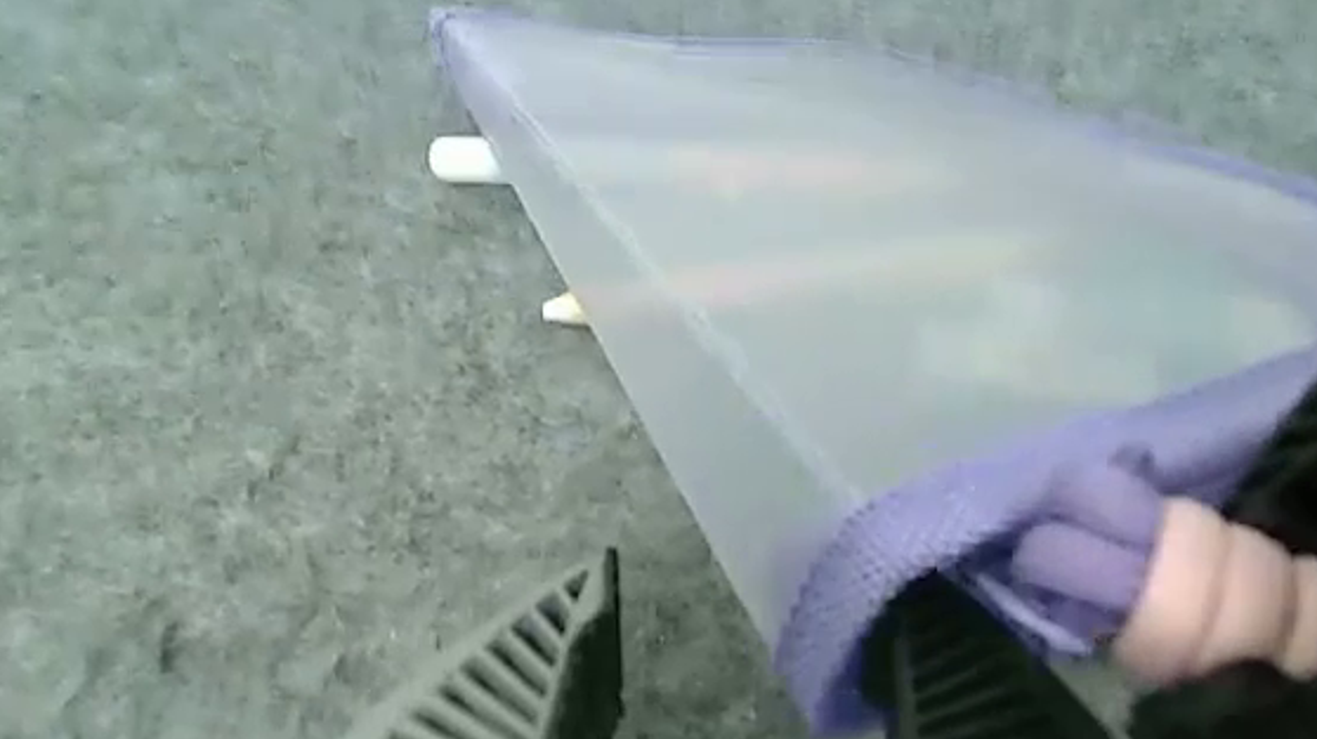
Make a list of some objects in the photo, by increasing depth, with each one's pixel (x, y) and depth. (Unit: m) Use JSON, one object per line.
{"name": "white marker", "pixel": [565, 310], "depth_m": 0.252}
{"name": "white marker", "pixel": [451, 159], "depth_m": 0.274}

